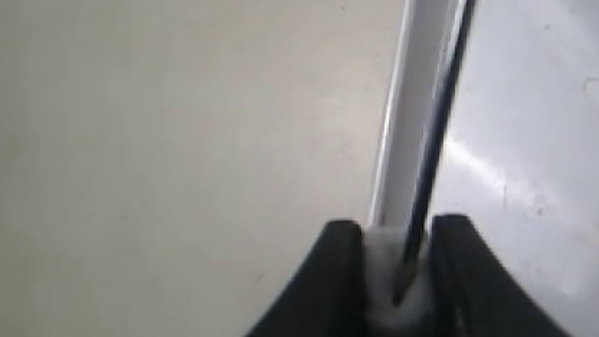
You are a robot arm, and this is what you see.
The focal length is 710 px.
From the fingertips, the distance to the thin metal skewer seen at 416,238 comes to 0.6in.
